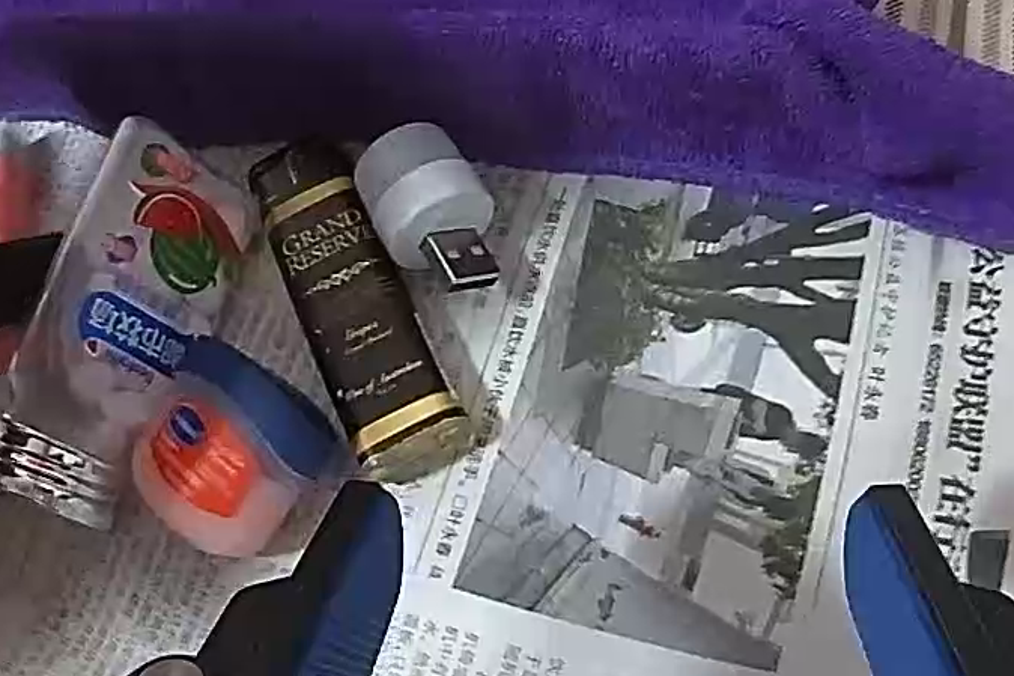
Reading the picture like a line of English text, which of the vaseline jar or the USB plug would you reach last? -> The USB plug
From the viewpoint of someone standing in front of the camera but facing away from the lens, on which side, right or left, does the vaseline jar sit relative to the USB plug? -> Left
Suppose the image is a map with north at the top. Is the vaseline jar north of the USB plug? -> No
